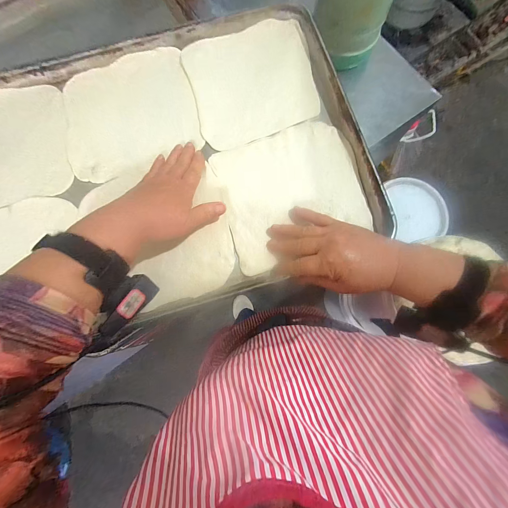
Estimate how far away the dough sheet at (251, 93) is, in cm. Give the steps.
Opposite edges: (195, 102), (310, 66)
Physical size: about 18.1 cm
Size in pixels = sqrt((310 - 195)^2 + (102 - 66)^2) = 121 px
Focal length: about 260 px
Depth = focal length * physical size / size in pixels = 260 * 18.1 / 121 = 38.9 cm
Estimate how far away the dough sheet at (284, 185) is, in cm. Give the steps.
Opposite edges: (227, 217), (355, 171)
Physical size: about 18.8 cm
Size in pixels = sqrt((355 - 227)^2 + (217 - 171)^2) = 136 px
Depth = focal length * physical size / size in pixels = 260 * 18.8 / 136 = 35.9 cm
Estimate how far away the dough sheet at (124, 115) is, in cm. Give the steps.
Opposite edges: (68, 139), (193, 93)
Physical size: about 19.8 cm
Size in pixels = sqrt((193 - 68)^2 + (139 - 93)^2) = 133 px
Depth = focal length * physical size / size in pixels = 260 * 19.8 / 133 = 38.7 cm
